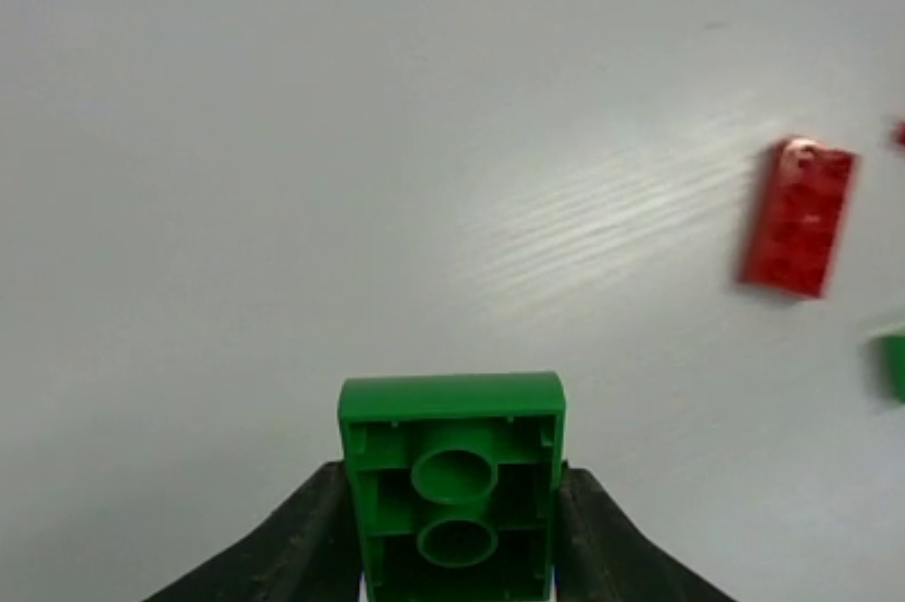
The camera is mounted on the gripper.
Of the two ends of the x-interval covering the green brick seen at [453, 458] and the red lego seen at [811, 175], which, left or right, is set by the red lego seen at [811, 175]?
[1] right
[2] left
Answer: [1] right
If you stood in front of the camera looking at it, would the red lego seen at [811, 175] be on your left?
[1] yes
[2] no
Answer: [1] yes
